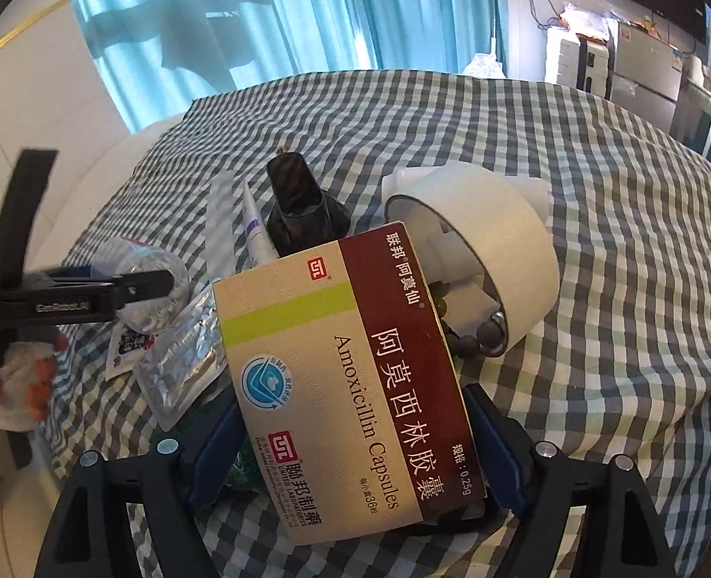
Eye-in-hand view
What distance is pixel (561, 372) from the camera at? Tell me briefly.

Maybe 12.1cm.

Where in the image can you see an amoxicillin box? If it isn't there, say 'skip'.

(353, 387)

